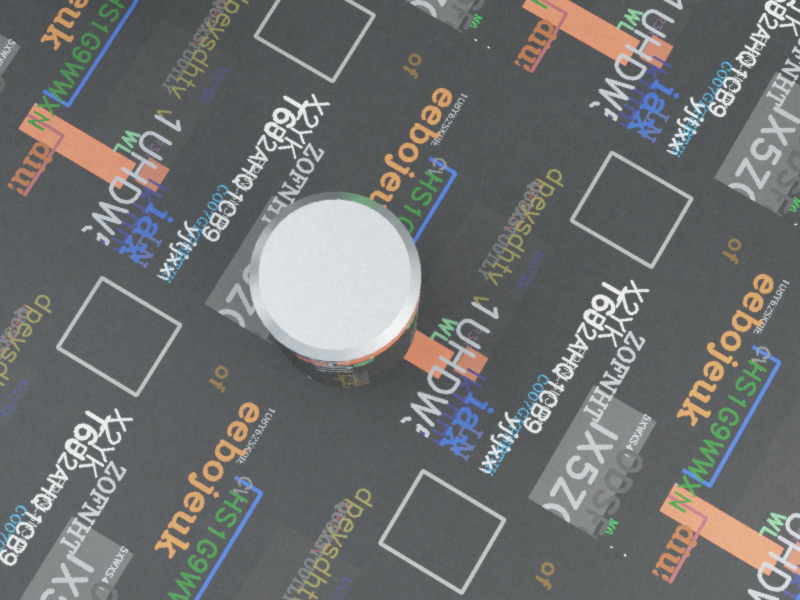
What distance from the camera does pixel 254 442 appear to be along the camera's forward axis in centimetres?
69.0

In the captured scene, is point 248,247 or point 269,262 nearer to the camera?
point 269,262

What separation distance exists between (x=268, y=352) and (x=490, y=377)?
102 mm

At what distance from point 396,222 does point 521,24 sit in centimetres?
17.9

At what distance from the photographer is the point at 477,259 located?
2.305 ft

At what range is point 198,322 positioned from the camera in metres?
0.698

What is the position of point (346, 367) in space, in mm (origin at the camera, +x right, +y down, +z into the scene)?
(-21, 27, 601)

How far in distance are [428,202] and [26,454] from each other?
0.217m

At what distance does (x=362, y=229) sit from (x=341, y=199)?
0.56 inches

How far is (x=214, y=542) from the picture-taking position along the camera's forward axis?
0.684 m

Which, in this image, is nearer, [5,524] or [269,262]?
[269,262]

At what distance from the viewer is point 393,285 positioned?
0.577m

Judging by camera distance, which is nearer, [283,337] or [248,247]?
[283,337]

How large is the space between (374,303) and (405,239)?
0.028 metres

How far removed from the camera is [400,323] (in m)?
0.577

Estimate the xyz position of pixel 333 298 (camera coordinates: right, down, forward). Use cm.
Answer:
(-2.5, -0.1, 57.6)

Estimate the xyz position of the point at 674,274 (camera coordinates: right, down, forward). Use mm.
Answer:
(127, -12, 702)

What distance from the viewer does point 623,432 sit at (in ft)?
2.267

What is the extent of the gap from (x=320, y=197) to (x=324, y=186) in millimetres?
124

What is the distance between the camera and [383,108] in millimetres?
713

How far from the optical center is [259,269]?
1.896 feet
